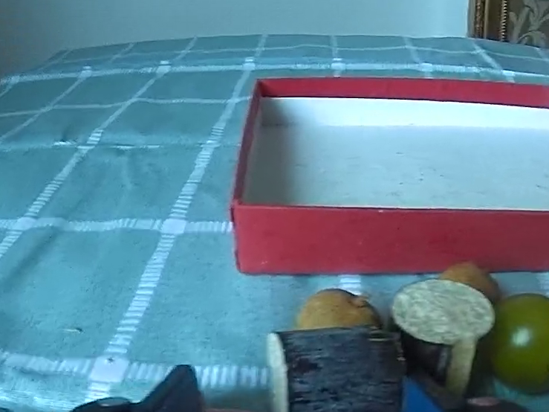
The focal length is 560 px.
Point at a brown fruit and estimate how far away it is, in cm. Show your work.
Pixel: (330, 309)
Opposite edges: (300, 309), (372, 307)
Apparent span = sqrt((372 - 300)**2 + (309 - 307)**2) = 72 px
True span ~ 2.5 cm
Depth = focal length * true span / apparent span = 560 * 2.5 / 72 = 19.4 cm
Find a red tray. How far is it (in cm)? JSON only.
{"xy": [359, 175], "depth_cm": 32.0}
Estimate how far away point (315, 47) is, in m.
0.629
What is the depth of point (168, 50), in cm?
64.0
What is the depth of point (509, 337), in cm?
16.8
